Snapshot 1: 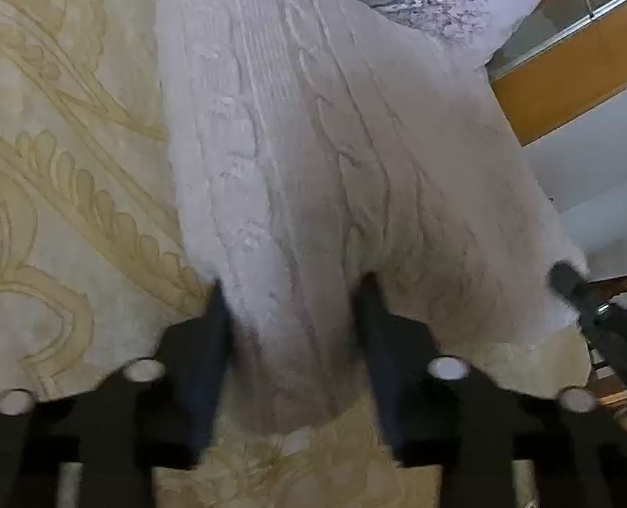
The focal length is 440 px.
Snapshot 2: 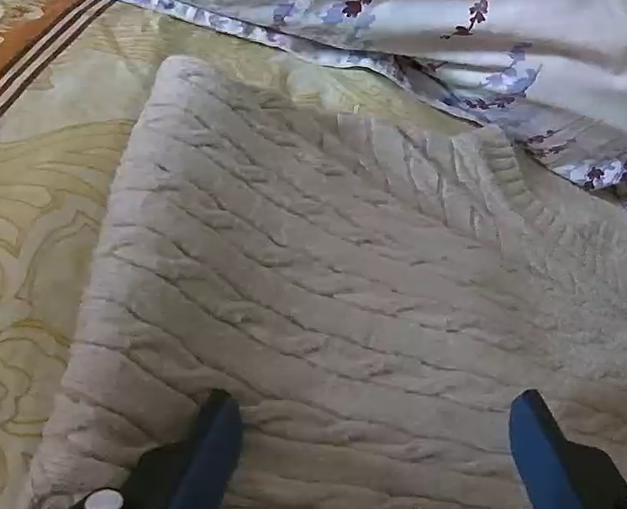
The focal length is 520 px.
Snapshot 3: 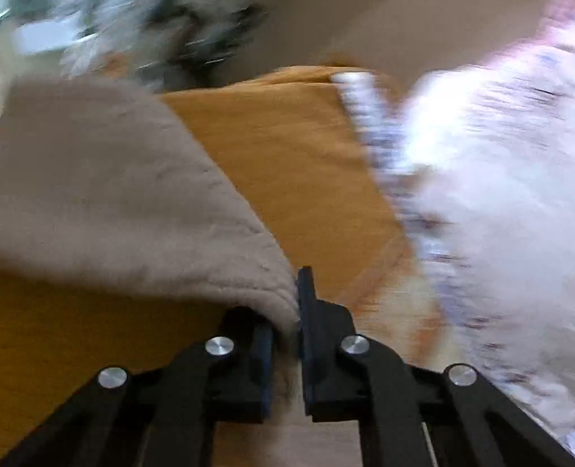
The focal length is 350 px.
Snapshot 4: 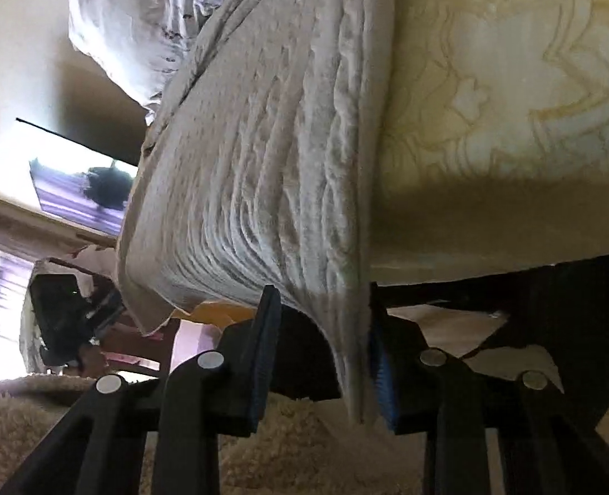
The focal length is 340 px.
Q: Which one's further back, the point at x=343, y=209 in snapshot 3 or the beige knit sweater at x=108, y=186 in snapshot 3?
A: It's the point at x=343, y=209 in snapshot 3.
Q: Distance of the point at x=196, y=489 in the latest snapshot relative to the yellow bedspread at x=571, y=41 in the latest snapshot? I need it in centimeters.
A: That's roughly 10.0 centimeters.
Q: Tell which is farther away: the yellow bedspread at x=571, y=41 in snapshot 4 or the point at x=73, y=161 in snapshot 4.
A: The point at x=73, y=161 in snapshot 4, it's more distant.
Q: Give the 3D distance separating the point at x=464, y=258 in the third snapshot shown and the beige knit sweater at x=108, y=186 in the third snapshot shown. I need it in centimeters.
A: Best guess: 31.0 centimeters.
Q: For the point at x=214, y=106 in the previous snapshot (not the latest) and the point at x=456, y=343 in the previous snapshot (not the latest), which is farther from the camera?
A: Probably the point at x=456, y=343 in the previous snapshot (not the latest).
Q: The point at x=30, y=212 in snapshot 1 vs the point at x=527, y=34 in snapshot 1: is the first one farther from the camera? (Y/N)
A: N
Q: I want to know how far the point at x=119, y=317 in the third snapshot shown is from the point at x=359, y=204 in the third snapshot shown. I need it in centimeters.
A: About 21.9 centimeters.
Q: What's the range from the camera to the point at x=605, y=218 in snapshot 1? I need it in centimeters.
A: Close to 374.2 centimeters.
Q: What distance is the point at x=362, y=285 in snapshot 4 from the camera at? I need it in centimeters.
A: Its depth is about 8.4 centimeters.
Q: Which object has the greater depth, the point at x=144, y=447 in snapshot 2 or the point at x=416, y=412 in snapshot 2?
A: The point at x=416, y=412 in snapshot 2 is deeper.
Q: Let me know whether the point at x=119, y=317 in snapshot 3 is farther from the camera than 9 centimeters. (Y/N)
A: Y
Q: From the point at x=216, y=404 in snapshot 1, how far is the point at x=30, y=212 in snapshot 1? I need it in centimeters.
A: 6.9 centimeters
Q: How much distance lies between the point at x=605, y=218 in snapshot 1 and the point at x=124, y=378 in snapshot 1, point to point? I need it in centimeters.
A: That's roughly 472.8 centimeters.
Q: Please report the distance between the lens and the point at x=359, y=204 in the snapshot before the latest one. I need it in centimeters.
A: It's 29.6 centimeters away.
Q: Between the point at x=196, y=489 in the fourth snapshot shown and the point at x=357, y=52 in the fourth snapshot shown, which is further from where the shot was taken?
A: I think the point at x=357, y=52 in the fourth snapshot shown.
